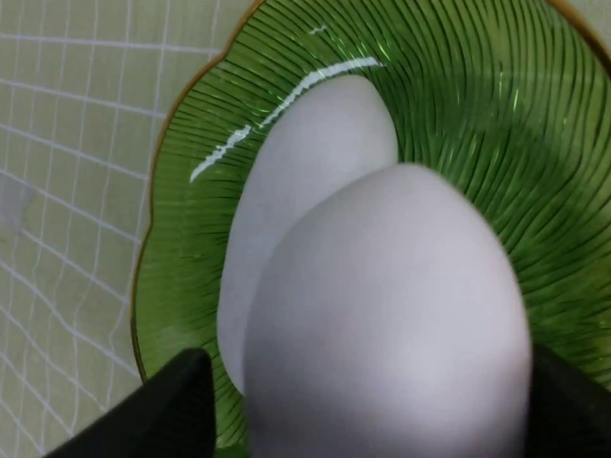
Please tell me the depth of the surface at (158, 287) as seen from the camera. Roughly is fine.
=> 28 centimeters
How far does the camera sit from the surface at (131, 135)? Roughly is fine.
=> 40 centimeters
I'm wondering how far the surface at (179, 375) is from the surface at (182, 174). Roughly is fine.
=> 19 centimeters
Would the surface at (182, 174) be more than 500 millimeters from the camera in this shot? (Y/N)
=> N
